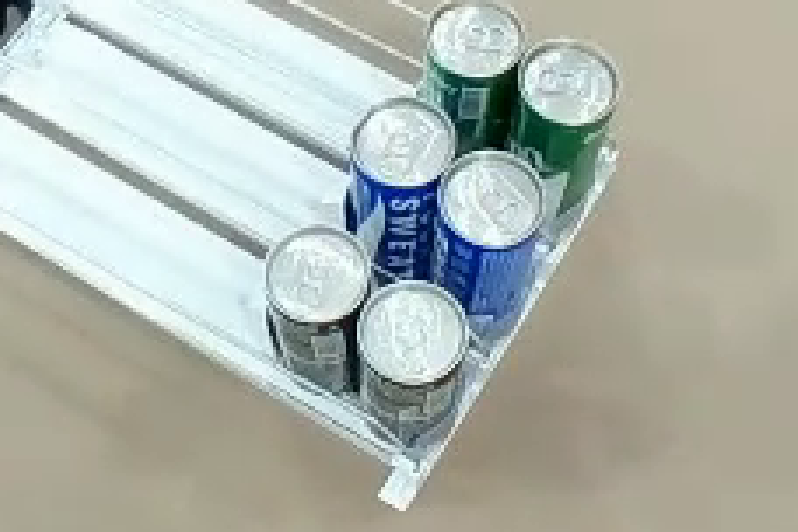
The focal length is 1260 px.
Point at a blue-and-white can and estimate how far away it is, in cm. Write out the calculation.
Pixel: (404, 141)
Edge pixels: (352, 186), (440, 191)
Size in the image = √((440 - 352)² + (191 - 186)²) = 88 px
Actual size ≈ 4.2 cm
Distance from the camera = focal length · actual size / size in the image = 1260 · 4.2 / 88 = 60.1 cm
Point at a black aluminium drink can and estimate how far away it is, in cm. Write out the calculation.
Pixel: (316, 264)
Edge pixels: (267, 308), (358, 308)
Size in the image = 358 - 267 = 91 px
Actual size ≈ 4.3 cm
Distance from the camera = focal length · actual size / size in the image = 1260 · 4.3 / 91 = 59.5 cm
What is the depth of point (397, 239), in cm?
64.8
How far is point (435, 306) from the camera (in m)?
0.592
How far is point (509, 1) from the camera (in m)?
0.804
